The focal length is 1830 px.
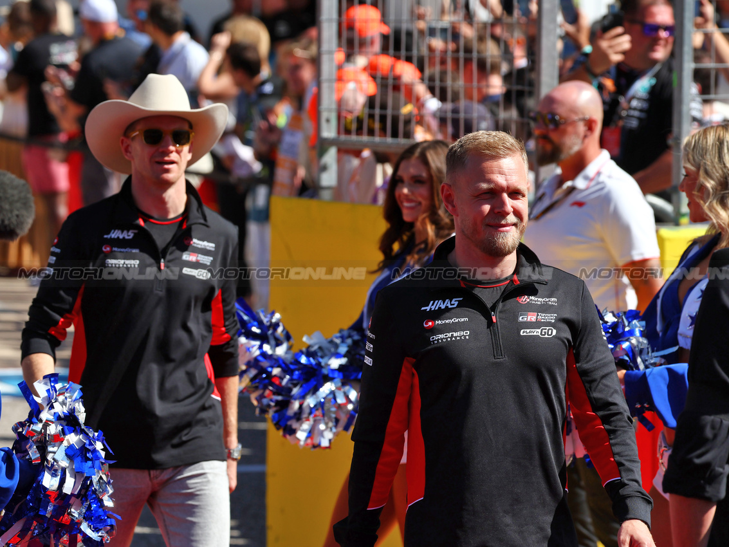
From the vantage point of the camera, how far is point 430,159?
8.58 metres

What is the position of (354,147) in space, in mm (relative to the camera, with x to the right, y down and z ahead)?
(-61, -801, 11681)

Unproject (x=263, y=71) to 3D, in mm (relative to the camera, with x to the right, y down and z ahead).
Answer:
(-1071, -2145, 19446)

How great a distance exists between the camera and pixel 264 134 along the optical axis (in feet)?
61.8

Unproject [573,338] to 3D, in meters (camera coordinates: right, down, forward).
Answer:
(0.63, 0.20, 5.53)

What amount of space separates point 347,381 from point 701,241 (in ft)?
5.91

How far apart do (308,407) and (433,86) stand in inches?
153

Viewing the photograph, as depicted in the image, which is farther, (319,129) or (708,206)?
(319,129)

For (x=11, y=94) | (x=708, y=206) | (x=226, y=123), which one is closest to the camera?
(x=708, y=206)

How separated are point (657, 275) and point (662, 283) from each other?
16 centimetres

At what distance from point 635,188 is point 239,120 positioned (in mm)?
10760

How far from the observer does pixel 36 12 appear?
22.2m

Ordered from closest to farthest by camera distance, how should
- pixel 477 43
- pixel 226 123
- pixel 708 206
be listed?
pixel 708 206, pixel 226 123, pixel 477 43

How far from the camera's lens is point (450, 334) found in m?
5.36

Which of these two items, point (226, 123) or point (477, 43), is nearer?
point (226, 123)

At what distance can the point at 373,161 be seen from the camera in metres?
12.1

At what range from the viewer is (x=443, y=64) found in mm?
12770

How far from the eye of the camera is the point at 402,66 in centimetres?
1174

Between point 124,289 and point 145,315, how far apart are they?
0.44ft

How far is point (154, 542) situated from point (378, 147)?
2778mm

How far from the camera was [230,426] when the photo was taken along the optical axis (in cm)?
817

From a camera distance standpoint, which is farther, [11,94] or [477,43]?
[11,94]

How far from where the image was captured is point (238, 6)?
2478cm
